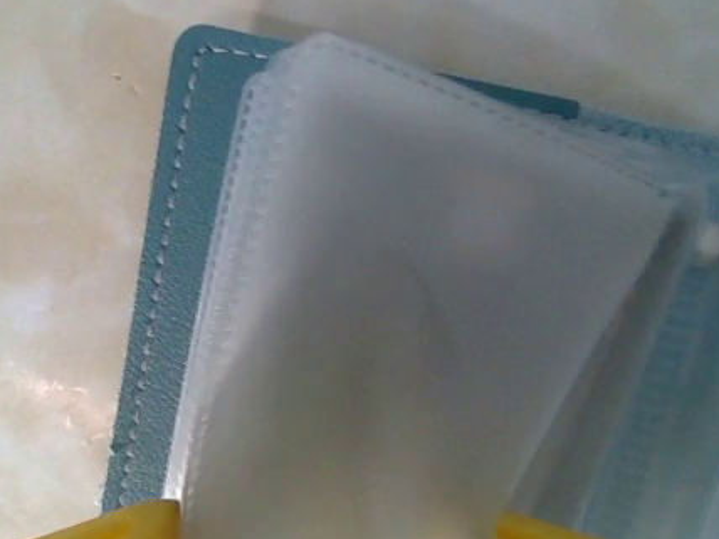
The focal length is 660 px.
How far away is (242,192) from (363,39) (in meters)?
0.030

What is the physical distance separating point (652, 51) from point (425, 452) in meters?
0.066

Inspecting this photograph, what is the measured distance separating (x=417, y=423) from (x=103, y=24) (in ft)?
0.255

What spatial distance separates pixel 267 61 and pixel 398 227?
32mm

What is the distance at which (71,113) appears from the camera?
0.104m

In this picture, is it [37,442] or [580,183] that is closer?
[580,183]

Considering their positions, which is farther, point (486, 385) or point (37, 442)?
point (37, 442)

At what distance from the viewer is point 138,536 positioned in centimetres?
7.6

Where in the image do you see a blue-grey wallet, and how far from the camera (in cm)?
(150,378), 10.4 cm

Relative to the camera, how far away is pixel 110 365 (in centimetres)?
10.8

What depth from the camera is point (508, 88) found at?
0.099 m

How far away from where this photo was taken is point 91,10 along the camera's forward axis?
0.102 m

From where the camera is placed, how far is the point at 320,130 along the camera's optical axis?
9.0cm

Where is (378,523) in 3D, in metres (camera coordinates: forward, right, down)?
(0.090, 0.003, 0.035)

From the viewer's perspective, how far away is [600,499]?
0.096 m

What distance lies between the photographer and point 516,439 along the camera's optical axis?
0.301 ft

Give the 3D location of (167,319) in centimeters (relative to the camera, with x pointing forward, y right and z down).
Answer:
(10.2, -3.0, 0.8)
